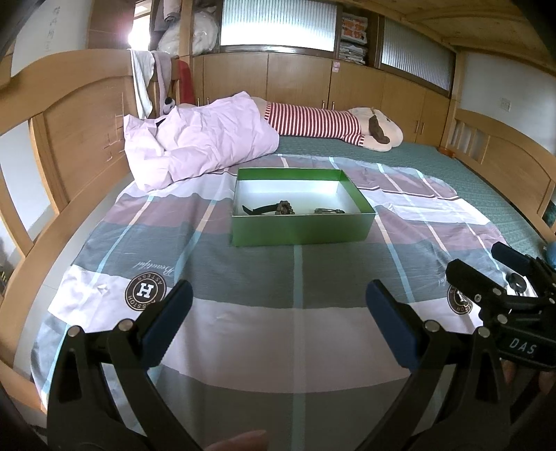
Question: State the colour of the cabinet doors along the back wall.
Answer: The cabinet doors are a light brown wood colour.

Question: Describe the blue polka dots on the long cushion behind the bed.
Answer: The long cushion has red and white stripes, not blue polka dots.

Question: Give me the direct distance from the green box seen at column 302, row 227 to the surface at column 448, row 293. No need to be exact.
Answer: around 333 millimeters

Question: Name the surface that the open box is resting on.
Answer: A bed with a striped cover

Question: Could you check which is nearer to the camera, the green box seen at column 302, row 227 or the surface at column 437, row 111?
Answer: the green box seen at column 302, row 227

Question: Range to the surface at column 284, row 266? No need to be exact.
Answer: around 368 millimeters

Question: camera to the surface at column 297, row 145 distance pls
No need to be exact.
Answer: around 915 millimeters

